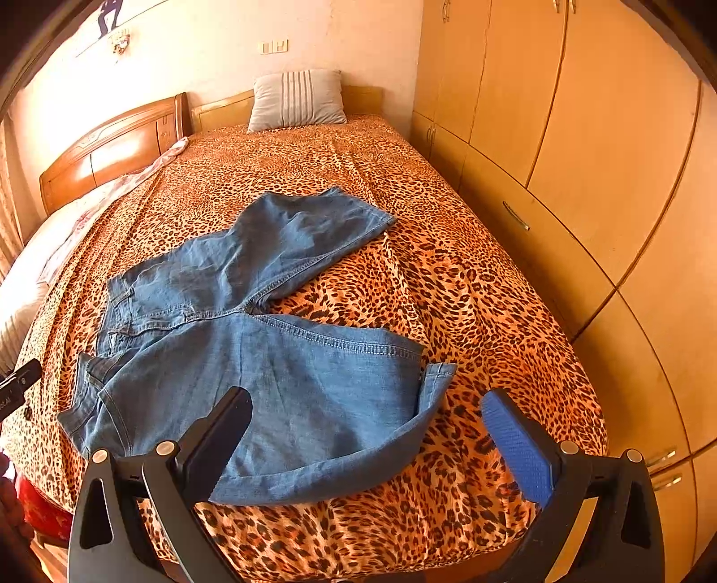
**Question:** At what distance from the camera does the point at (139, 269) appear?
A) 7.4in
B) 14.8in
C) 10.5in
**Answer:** B

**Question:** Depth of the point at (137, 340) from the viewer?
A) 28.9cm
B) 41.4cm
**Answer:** A

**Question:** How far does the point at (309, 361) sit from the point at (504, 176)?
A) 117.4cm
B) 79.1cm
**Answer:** B

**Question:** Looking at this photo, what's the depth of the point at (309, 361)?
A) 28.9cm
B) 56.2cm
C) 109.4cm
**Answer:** A

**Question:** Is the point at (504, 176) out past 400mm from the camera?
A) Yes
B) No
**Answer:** A

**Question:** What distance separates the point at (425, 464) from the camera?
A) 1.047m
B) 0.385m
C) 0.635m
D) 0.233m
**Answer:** D

